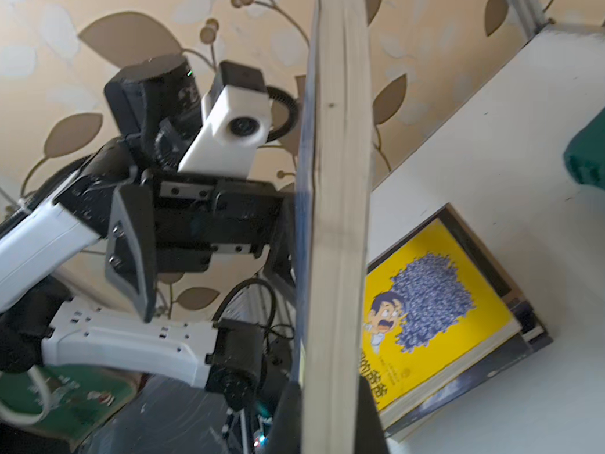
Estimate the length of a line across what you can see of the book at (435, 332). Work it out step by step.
True size: about 16.4 cm
Opposite edges: (386, 251), (470, 389)
Apparent size = sqrt((470 - 386)^2 + (389 - 251)^2) = 162 px
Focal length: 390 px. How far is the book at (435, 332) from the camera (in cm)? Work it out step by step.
Distance = focal length * true size / apparent size = 390 * 16.4 / 162 = 39.5 cm
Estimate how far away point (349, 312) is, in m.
0.07
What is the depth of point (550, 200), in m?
0.51
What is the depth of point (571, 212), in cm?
48.0
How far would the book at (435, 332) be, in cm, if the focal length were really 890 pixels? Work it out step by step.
Distance = focal length * true size / apparent size = 890 * 16.4 / 162 = 90.1 cm
